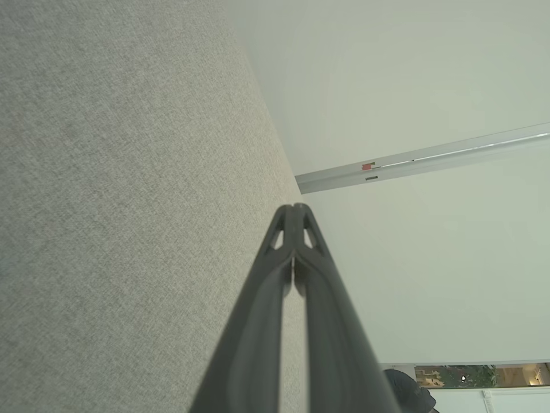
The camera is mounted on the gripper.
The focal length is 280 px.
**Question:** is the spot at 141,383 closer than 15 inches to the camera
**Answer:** Yep

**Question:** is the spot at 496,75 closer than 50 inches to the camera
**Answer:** Yep

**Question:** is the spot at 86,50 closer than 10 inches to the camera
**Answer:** Yep

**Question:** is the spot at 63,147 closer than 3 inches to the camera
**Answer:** Nope

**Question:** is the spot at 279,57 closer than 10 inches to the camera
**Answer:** Nope

